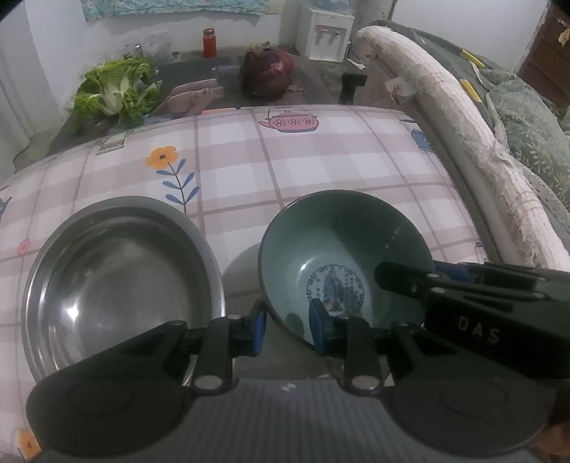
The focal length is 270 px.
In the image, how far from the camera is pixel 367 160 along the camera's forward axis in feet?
0.937

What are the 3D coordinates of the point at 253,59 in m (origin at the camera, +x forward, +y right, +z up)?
(0.349, -0.053, 0.292)

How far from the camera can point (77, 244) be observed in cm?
16.2

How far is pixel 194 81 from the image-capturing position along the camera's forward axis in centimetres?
43.3

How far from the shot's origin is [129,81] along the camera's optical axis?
0.330 m

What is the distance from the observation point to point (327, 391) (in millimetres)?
58

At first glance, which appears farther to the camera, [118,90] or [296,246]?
[118,90]

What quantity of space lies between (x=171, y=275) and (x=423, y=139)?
0.365 metres

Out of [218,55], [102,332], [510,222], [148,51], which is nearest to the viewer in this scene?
[102,332]

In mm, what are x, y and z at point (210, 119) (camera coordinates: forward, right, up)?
(298, -96, 153)

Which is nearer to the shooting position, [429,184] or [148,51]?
[429,184]

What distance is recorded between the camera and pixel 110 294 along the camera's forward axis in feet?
0.577

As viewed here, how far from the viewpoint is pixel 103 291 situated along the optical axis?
176mm

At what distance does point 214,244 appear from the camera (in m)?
0.216

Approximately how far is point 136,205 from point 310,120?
9.26 inches

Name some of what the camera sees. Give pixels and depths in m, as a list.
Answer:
- checked tablecloth (321, 160): 0.276 m
- steel bowl (121, 278): 0.181 m
- leafy green cabbage (114, 91): 0.320 m
- green bowl (342, 256): 0.195 m
- red jar (209, 43): 1.238 m
- red cabbage (267, 73): 0.351 m

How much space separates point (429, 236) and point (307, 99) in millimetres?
317
